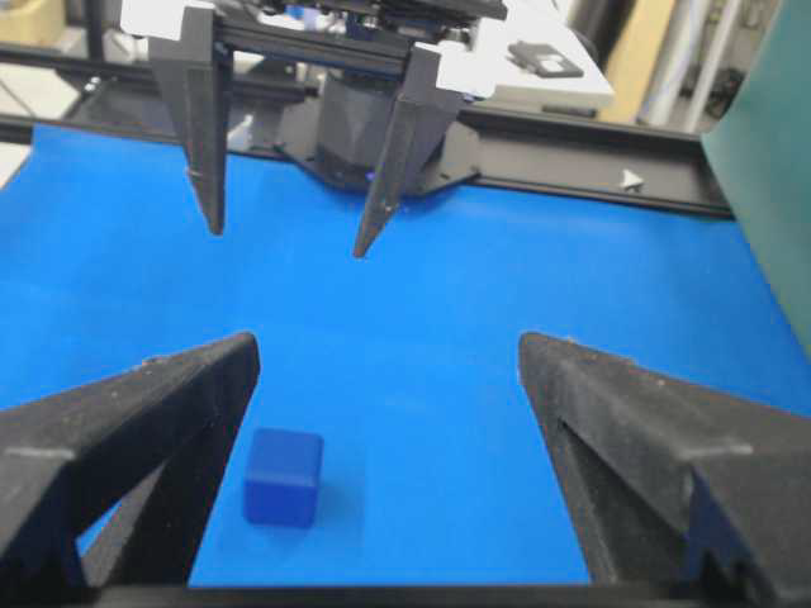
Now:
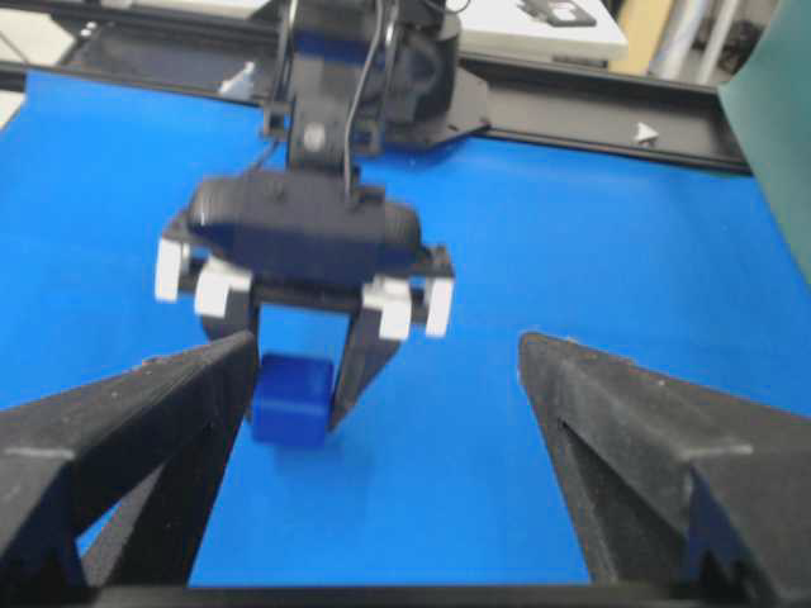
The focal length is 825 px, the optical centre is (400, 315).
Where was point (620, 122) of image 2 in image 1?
[607, 169]
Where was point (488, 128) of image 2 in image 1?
[478, 176]
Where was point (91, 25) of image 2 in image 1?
[95, 80]
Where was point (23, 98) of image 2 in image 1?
[29, 150]
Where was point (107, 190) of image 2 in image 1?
[110, 239]
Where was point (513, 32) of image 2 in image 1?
[503, 83]
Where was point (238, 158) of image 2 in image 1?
[237, 207]
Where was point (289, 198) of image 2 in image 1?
moved
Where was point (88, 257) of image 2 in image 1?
[91, 303]
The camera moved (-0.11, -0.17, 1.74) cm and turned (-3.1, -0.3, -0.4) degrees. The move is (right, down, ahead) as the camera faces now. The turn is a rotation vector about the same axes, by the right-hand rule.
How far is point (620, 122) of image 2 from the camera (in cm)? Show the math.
In image 1: (607, 169)
Lens distortion: small
With the camera's turn undone = (607, 169) rotated by (3.1, 0.3, 0.4) degrees = (615, 124)
Shift in x = 615 - 620 = -5 px, too small to triangulate
Estimated depth ≈ 85.0 cm
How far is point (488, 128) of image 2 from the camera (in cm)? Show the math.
In image 1: (478, 176)
Lens distortion: small
With the camera's turn undone = (478, 176) rotated by (3.1, 0.3, 0.4) degrees = (484, 130)
Shift in x = 484 - 488 = -4 px, too small to triangulate
Estimated depth ≈ 77.7 cm
